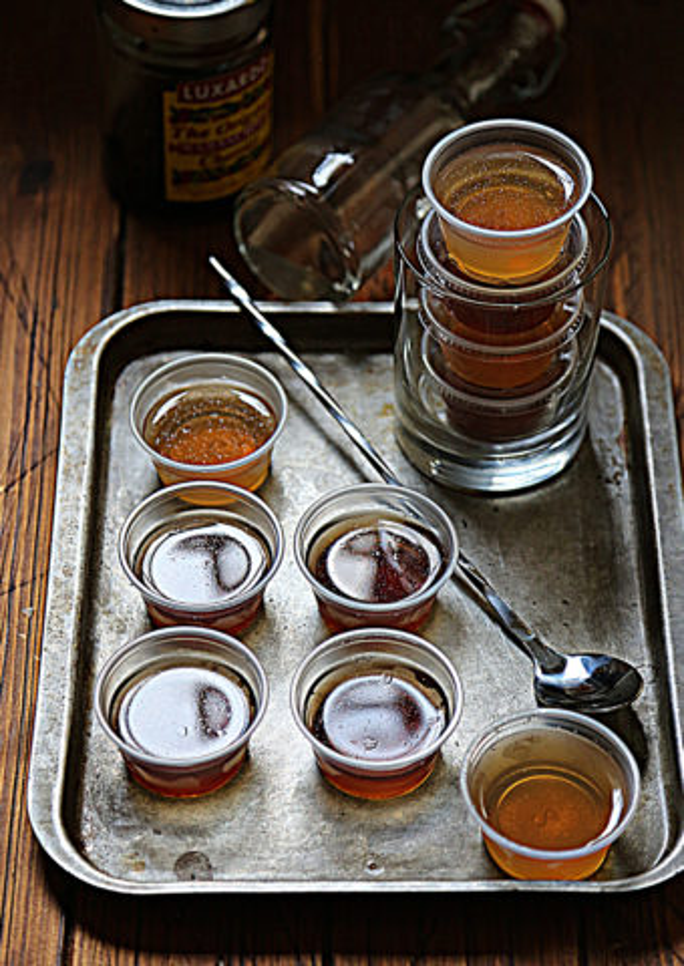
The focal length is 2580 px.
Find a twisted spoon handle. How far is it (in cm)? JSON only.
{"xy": [391, 477], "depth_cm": 95.9}
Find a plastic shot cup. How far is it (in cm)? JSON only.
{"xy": [550, 793], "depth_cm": 86.8}
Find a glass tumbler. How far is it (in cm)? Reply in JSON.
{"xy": [495, 357], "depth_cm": 92.4}
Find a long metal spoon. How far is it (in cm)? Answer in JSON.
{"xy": [548, 663], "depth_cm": 90.5}
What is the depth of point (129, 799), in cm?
87.7
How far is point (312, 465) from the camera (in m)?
0.977
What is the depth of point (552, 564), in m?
0.945
